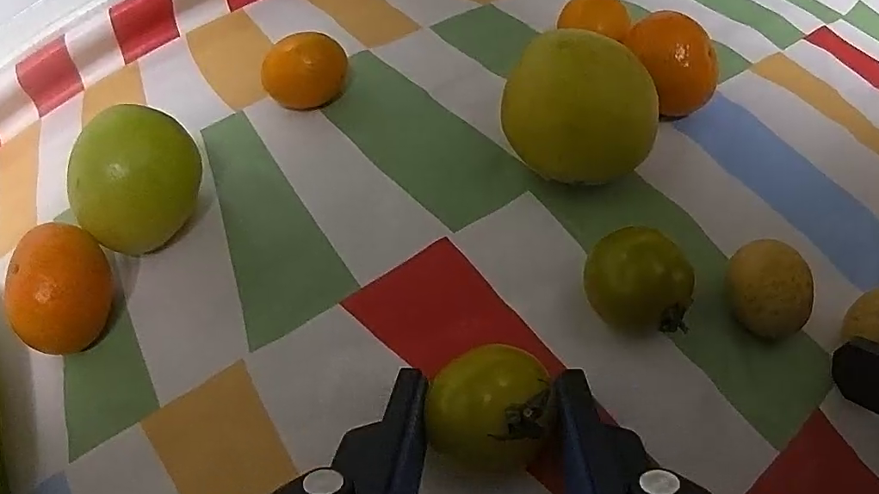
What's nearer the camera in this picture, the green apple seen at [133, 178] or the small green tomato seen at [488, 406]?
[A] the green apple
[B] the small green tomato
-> [B]
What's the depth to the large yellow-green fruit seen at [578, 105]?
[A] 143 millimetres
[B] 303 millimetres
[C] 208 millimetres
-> [A]
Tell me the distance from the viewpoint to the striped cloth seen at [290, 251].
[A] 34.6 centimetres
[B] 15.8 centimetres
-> [B]
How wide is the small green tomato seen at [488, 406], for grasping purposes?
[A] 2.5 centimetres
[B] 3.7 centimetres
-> [A]
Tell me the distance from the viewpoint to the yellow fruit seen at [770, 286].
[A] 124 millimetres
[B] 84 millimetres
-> [A]
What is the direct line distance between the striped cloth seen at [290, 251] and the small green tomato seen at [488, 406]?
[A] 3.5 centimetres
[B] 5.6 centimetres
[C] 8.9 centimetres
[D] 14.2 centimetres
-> [C]
